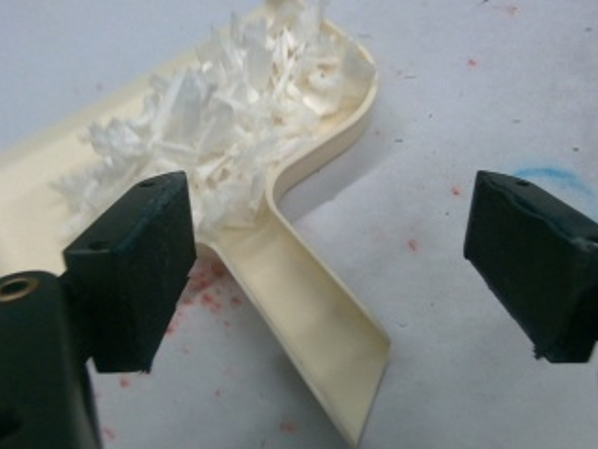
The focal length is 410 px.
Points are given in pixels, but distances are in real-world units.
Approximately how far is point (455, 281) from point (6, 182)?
0.632 feet

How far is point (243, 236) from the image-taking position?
0.157 meters

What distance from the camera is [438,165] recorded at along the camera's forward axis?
16.3 centimetres

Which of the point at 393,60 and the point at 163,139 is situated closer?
the point at 163,139

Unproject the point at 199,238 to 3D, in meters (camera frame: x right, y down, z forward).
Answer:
(-0.038, 0.005, 0.155)

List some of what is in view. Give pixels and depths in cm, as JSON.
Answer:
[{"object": "dustpan handle", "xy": [311, 324], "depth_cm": 13.9}]

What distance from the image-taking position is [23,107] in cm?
20.2

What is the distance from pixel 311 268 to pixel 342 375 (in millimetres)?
38

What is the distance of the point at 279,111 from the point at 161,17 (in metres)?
0.113

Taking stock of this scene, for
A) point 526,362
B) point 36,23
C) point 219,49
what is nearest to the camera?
point 526,362

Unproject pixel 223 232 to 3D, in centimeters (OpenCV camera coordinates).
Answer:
(-2.9, 0.3, 15.8)

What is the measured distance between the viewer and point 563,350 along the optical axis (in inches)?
2.97

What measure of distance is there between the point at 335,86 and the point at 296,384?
11.4 cm

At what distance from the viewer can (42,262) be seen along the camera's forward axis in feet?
0.530

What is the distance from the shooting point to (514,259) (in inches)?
3.41

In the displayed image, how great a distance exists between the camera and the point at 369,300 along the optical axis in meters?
0.141

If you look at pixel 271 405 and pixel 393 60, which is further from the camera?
pixel 393 60

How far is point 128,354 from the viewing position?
7.6 cm
